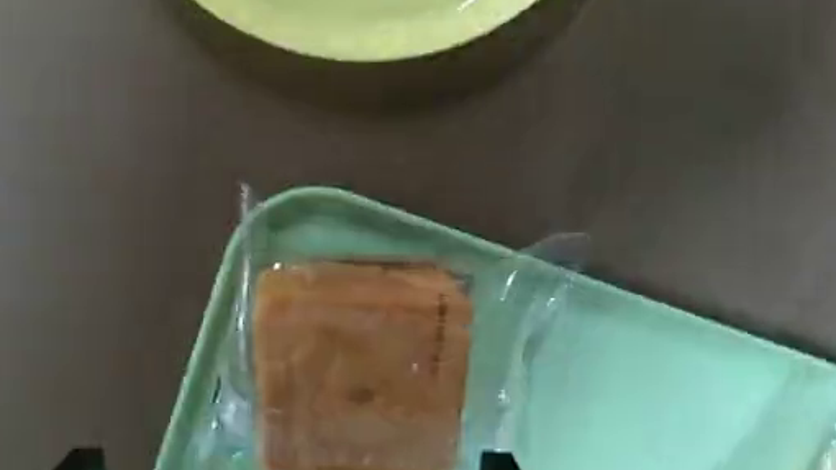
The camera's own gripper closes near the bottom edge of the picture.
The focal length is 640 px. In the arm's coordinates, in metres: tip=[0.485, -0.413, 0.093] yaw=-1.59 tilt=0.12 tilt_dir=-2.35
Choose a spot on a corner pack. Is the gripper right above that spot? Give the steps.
Corner pack: pixel (359, 369)
Spot straight below the gripper: (293, 372)
Offset right in the image ≈ 0.022 m
Offset up in the image ≈ 0.000 m
Image right, in the arm's axes = (cos(yaw), sin(yaw)) = (cos(-1.59), sin(-1.59)) = (-0.019, -1.000)
Image up, in the arm's axes = (-sin(yaw), cos(yaw)) = (1.000, -0.019)
Move = offset right * image right + offset up * image up = 0.022 * (-0.019, -1.000) + 0.000 * (1.000, -0.019) = (0.000, -0.022) m
Target = tip + move = (0.485, -0.413) + (0.000, -0.022) = (0.485, -0.435) m
Distance to move = sqrt(0.000^2 + (-0.022)^2) = 0.022 m
Lined up (within 0.02 m)? 0.022 >= 0.02, so no
